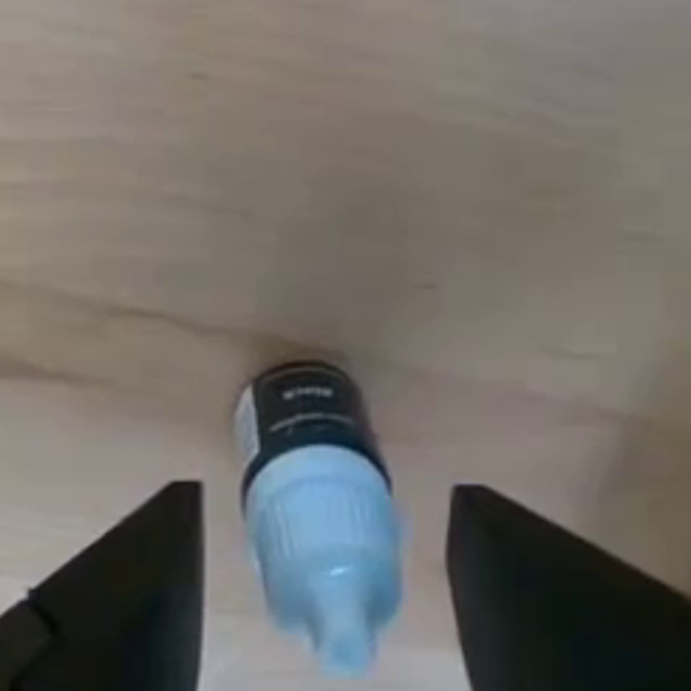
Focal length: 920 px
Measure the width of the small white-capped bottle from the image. 0.016 m
